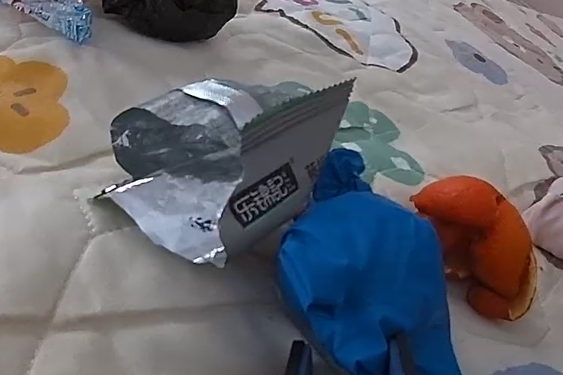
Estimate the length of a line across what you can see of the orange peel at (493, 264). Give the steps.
Real size ~ 6.7 cm
Edges: (450, 177), (519, 317)
Apparent size = sqrt((519 - 450)**2 + (317 - 177)**2) = 156 px
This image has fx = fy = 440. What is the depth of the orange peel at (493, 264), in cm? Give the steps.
Distance from the camera = focal length * real size / apparent size = 440 * 6.7 / 156 = 18.9 cm
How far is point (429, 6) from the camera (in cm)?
51.8
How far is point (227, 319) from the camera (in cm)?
12.3
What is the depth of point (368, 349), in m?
0.11
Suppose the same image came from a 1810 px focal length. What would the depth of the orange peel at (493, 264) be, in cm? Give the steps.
Distance from the camera = focal length * real size / apparent size = 1810 * 6.7 / 156 = 77.7 cm
